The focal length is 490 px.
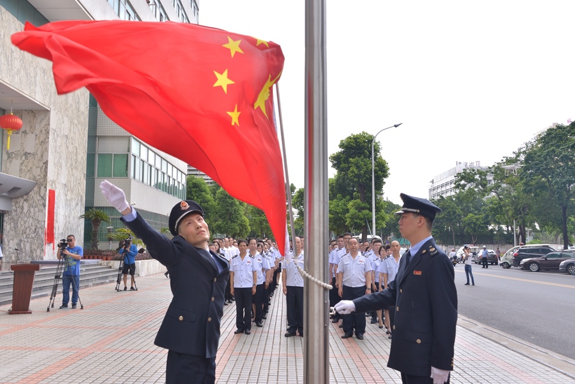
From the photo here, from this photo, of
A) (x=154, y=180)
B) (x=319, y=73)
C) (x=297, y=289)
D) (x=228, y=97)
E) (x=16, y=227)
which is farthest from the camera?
(x=154, y=180)

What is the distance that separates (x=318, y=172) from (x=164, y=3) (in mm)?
36654

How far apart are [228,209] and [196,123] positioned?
174 feet

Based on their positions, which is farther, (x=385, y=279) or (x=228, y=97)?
(x=385, y=279)

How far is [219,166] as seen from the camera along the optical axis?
130 inches

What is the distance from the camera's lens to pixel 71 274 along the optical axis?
12992 millimetres

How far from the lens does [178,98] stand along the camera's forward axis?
3.27 meters

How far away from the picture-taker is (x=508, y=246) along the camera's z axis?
235 ft

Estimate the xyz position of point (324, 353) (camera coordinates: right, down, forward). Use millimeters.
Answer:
(204, 882, 2668)

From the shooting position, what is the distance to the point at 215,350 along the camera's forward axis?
141 inches

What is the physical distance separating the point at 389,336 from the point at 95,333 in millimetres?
5919

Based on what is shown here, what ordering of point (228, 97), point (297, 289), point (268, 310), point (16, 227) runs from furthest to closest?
point (16, 227) → point (268, 310) → point (297, 289) → point (228, 97)

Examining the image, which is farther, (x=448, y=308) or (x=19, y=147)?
(x=19, y=147)

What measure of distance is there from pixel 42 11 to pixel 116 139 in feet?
30.1

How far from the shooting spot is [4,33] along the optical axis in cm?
1845

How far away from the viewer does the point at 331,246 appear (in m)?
15.8

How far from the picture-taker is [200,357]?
138 inches

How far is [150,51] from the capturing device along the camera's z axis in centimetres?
338

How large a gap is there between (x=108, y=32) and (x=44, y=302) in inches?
527

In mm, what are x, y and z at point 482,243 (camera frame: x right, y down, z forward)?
(31089, 8210, 78000)

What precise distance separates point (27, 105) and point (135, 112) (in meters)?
21.0

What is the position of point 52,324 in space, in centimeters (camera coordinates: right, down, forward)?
(-510, 288, 1059)

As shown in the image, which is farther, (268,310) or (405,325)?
(268,310)
